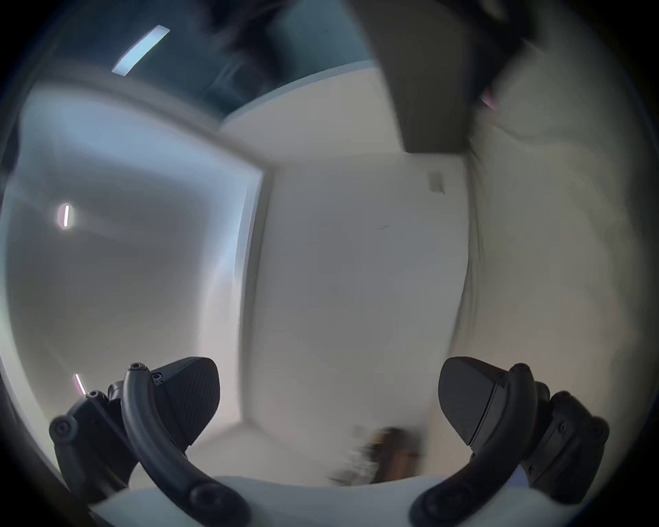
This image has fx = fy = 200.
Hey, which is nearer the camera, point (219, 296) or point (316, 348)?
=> Point (316, 348)
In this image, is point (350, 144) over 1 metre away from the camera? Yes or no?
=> Yes
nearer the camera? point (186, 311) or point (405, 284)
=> Point (405, 284)
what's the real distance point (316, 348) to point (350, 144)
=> 1.76 metres
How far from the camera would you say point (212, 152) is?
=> 1.41 metres
